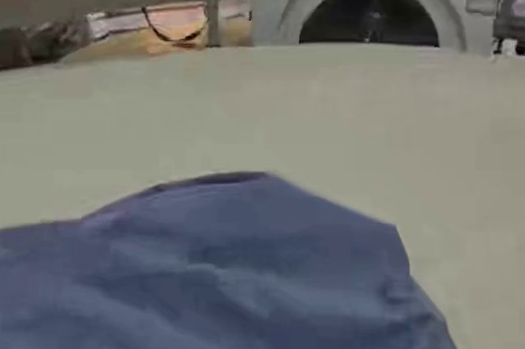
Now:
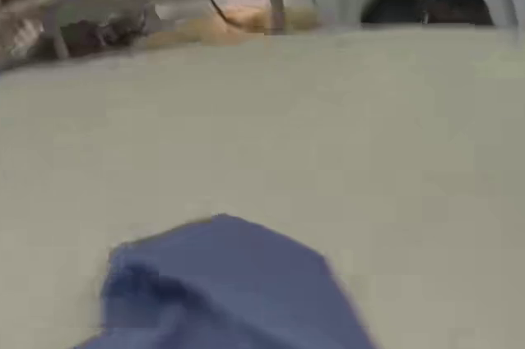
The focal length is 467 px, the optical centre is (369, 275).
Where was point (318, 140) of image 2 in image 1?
[258, 163]
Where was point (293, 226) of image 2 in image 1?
hidden
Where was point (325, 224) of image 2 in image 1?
hidden
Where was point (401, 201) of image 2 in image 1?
hidden
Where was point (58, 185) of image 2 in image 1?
out of view
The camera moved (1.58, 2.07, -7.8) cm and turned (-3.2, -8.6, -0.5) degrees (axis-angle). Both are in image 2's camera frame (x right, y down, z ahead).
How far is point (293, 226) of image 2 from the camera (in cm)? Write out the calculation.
In image 1: hidden, so can't triangulate
Estimated depth ≈ 34.6 cm
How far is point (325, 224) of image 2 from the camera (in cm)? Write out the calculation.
In image 1: hidden, so can't triangulate
Estimated depth ≈ 34.7 cm
